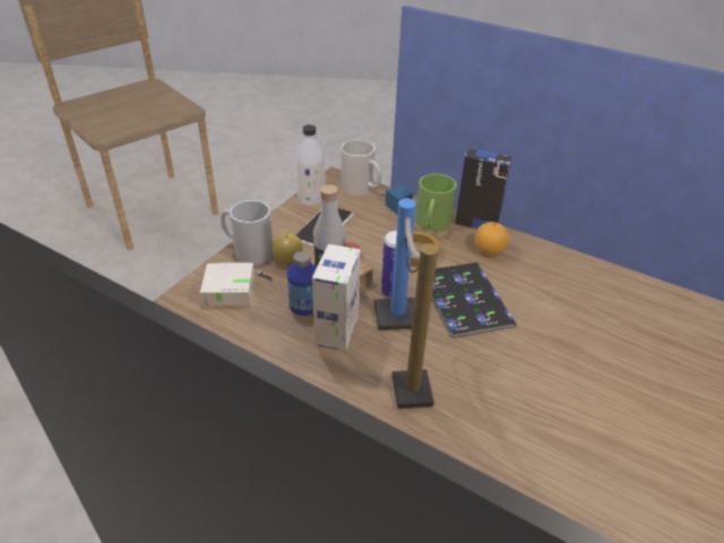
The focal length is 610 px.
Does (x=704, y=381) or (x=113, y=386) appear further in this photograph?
(x=704, y=381)

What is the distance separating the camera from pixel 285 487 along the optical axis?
2.180 ft

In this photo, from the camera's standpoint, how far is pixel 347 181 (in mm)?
1480

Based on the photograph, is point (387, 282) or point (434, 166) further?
point (434, 166)

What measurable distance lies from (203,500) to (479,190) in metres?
0.846

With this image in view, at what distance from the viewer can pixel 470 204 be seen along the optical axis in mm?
1369

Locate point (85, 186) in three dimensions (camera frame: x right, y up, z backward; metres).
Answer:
(-1.141, 0.352, -2.533)

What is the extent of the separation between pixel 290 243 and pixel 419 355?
419 millimetres

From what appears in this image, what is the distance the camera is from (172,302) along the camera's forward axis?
1190 millimetres

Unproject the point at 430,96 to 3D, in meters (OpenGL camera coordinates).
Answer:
(0.195, 0.497, -1.746)

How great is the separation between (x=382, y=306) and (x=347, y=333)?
11.7 centimetres

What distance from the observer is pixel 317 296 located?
1.034 metres

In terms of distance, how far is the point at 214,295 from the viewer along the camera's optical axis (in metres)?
1.169

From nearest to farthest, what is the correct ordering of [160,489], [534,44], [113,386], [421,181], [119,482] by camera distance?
1. [113,386]
2. [160,489]
3. [119,482]
4. [421,181]
5. [534,44]

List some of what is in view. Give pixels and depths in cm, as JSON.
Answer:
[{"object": "box", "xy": [227, 284], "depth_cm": 118.1}, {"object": "block", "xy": [396, 196], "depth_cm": 141.9}, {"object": "bottle", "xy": [310, 166], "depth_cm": 139.4}]

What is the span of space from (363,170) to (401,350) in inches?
20.47

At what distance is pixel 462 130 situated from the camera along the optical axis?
5.746 feet

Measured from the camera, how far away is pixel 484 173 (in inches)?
51.58
